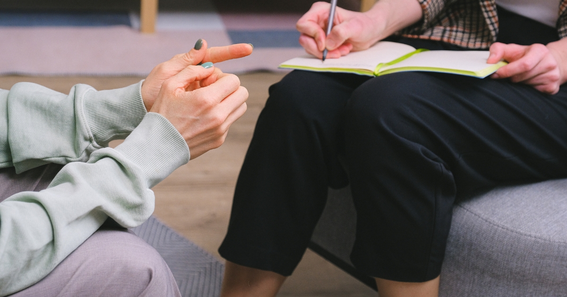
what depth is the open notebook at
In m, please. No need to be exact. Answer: approximately 0.99 m
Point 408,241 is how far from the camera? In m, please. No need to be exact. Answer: approximately 0.88 m
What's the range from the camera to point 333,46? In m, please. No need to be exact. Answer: approximately 1.01 m
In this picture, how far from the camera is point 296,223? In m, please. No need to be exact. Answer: approximately 0.95 m
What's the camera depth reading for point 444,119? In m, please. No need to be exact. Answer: approximately 0.90 m
